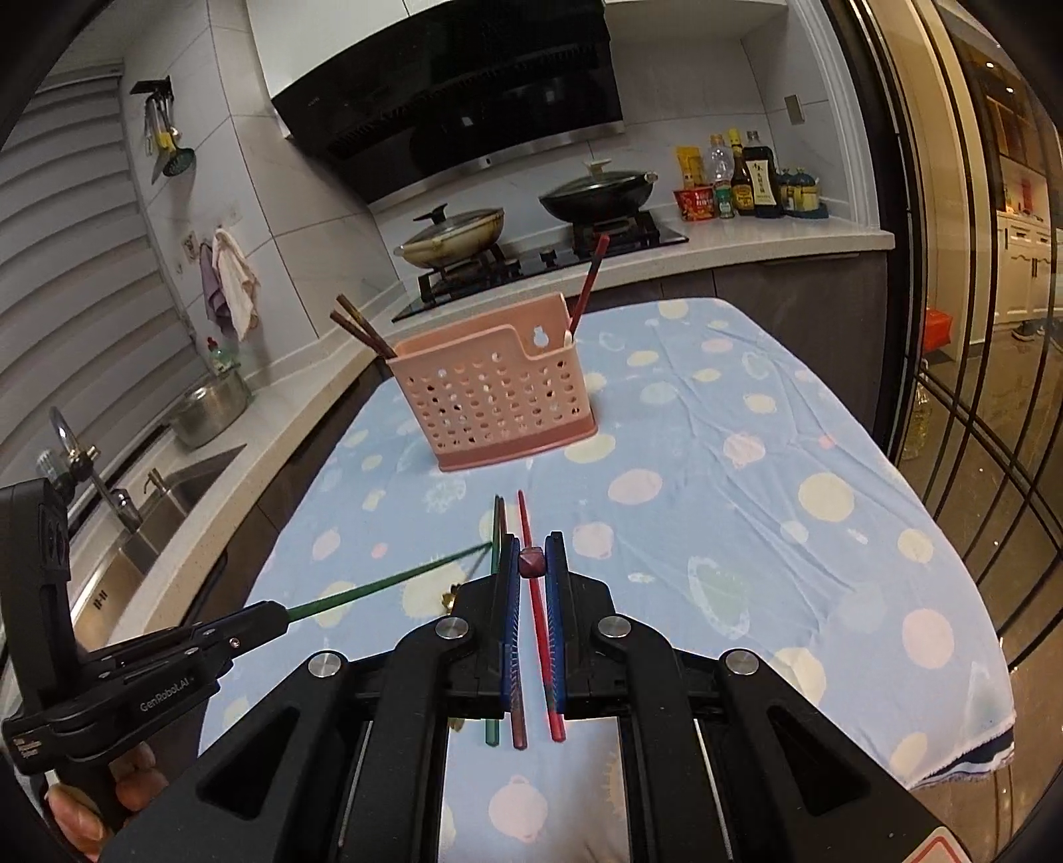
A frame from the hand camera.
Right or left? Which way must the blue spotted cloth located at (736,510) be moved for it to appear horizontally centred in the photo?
left
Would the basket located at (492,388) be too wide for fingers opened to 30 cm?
no
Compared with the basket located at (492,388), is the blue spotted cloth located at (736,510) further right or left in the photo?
right
